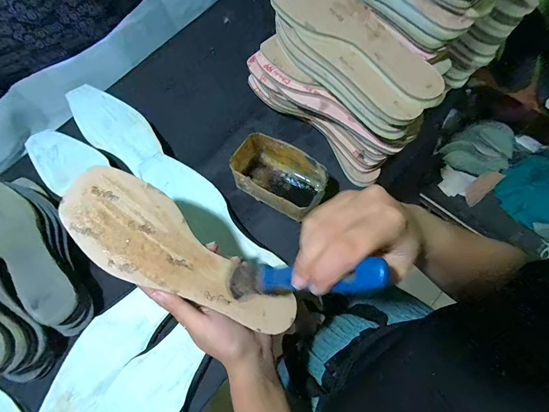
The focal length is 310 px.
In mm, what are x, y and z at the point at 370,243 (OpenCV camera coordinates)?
(57, 22, 182)

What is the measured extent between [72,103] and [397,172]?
2.262 feet

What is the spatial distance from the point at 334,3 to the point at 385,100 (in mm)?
151

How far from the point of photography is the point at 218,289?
28.7 centimetres

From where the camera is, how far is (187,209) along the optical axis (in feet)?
1.434

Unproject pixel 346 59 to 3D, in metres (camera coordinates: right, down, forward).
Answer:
(0.085, -0.174, 0.364)

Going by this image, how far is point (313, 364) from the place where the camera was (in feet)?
1.311

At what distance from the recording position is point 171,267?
0.282 m

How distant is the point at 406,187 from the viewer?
0.757 m

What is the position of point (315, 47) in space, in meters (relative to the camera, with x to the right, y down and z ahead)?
(0.050, -0.193, 0.372)

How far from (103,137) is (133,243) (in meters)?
0.291

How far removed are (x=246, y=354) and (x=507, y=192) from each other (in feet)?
2.401

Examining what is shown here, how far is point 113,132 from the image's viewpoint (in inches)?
19.32

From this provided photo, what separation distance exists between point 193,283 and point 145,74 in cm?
45.5

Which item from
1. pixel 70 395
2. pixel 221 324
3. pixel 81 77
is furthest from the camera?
pixel 81 77

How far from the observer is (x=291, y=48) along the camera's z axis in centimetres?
40.0

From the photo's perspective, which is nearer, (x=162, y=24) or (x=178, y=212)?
(x=178, y=212)

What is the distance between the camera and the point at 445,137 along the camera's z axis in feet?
2.451

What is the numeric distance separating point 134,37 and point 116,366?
0.711 meters

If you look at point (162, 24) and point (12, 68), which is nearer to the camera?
point (12, 68)

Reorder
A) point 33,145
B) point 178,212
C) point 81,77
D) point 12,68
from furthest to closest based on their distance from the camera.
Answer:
point 81,77 > point 12,68 > point 33,145 > point 178,212

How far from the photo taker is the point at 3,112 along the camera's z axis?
612 millimetres

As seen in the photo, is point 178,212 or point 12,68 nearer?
point 178,212
